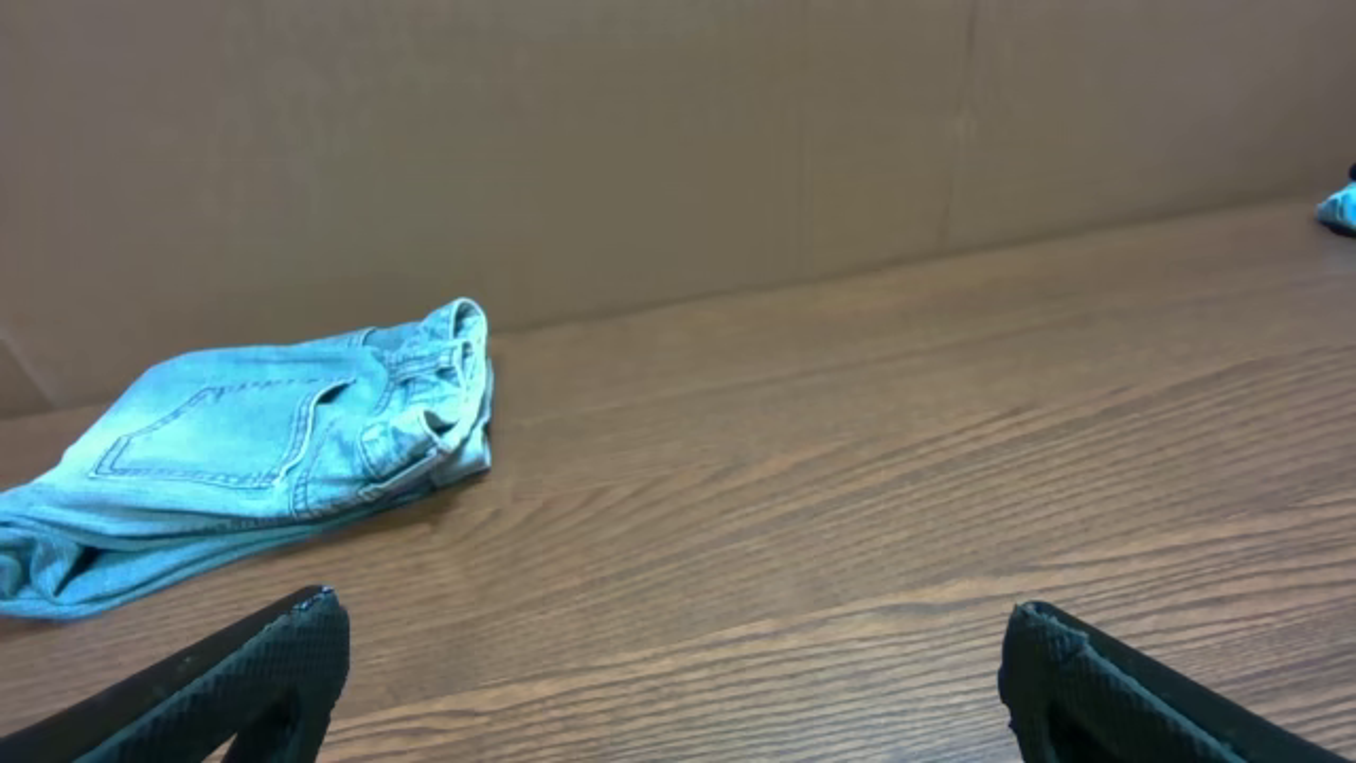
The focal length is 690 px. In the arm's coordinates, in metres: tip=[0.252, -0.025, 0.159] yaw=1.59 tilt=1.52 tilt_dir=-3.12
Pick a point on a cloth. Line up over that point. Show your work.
Cloth: pixel (261, 444)
Going straight down, the gripper lands: below the picture
Error right in the picture ≈ -0.277 m
Error up in the picture ≈ 0.289 m
Picture right, in the arm's axes = (cos(yaw), sin(yaw)) = (cos(1.59), sin(1.59)) = (-0.019, 1.000)
Picture up, in the arm's axes = (-sin(yaw), cos(yaw)) = (-1.000, -0.019)
Move = error right * picture right + error up * picture up = -0.277 * (-0.019, 1.000) + 0.289 * (-1.000, -0.019) = (-0.284, -0.282) m
Target = tip + move = (0.252, -0.025) + (-0.284, -0.282) = (-0.032, -0.307) m
Length of the move = sqrt((-0.284)^2 + (-0.282)^2) = 0.400 m
Already lined up (within 0.02 m)? 0.400 >= 0.02, so no
